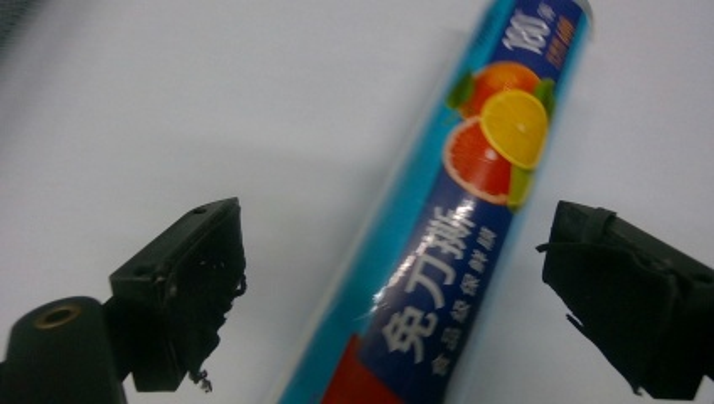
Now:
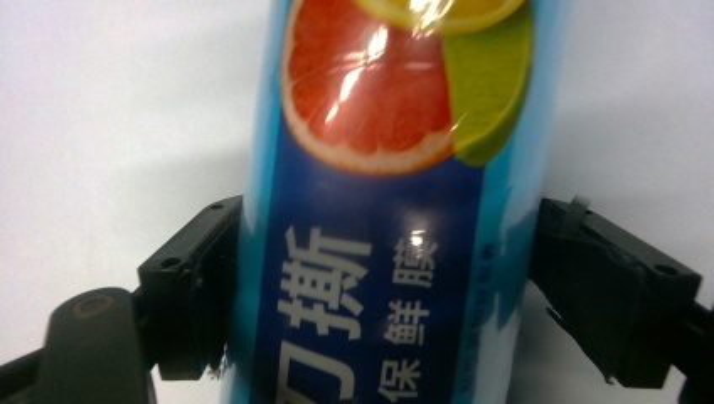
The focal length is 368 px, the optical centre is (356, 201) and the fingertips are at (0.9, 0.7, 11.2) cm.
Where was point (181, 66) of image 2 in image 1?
[317, 136]
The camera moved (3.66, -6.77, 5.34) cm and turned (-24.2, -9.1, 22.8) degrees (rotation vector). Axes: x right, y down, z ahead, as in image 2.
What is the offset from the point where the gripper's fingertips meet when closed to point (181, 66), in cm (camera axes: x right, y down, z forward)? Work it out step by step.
In image 1: (317, 136)
Lens distortion: small
Corrected for the turn = (317, 136) rotated by (24.2, 9.1, -22.8) degrees = (313, -30)
Parallax in x = 313 - 181 = 132 px
Pixels from centre = 313 - 356 = -43 px
Depth = (focal length * move right - pixels from centre * move ahead) / parallax = (368 * 3.66 - (-43) * 5.34) / 132 = (1346.88 - (-229.62)) / 132 = 1576.5 / 132 = 11.9 cm
Right of the camera = (x - centre x) * depth / focal length = (181 - 356) * 11.9 / 368 = -5.7 cm
Down from the camera = (y - centre y) * depth / focal length = (66 - 201) * 11.9 / 368 = -4.4 cm
From the fingertips = (right, down, depth) - fingertips = (-5.7, -4.4, 11.9) - (0.9, 0.7, 11.2) = (-6.6, -5.1, 0.7) cm
Is that point where the fingertips would close? no
